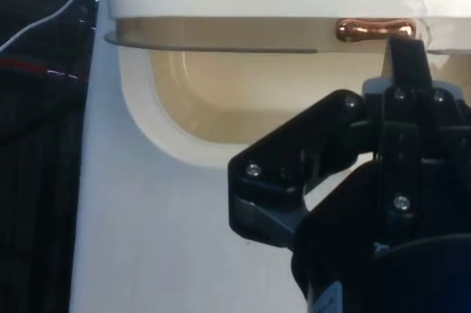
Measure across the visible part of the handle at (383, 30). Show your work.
True size ≈ 4.4 cm
Edges: (335, 30), (416, 30)
Apparent size = 416 − 335 = 81 px
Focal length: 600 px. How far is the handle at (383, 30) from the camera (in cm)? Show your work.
Depth = focal length × true size / apparent size = 600 × 4.4 / 81 = 32.6 cm
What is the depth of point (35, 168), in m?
1.35
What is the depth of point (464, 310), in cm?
10.9
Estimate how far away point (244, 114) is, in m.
0.59
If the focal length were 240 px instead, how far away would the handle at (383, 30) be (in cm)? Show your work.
Depth = focal length × true size / apparent size = 240 × 4.4 / 81 = 13.0 cm
